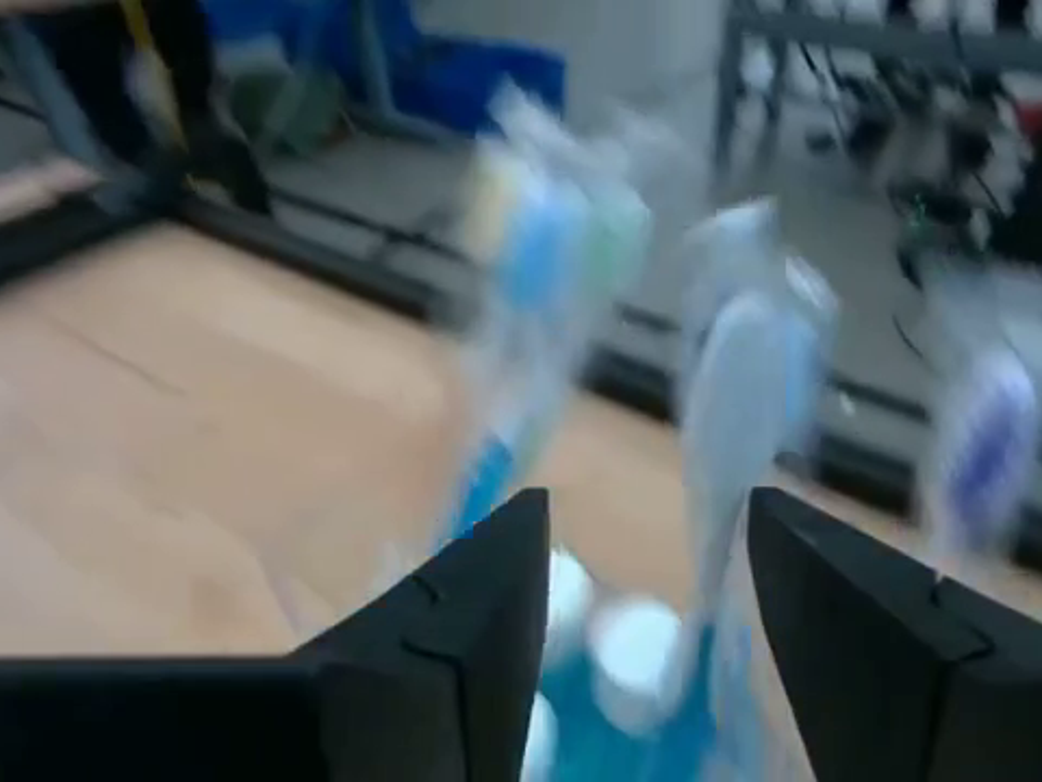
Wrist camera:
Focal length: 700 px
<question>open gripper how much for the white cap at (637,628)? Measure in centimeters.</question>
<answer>1.9</answer>
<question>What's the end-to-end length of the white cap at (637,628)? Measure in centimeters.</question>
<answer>3.0</answer>
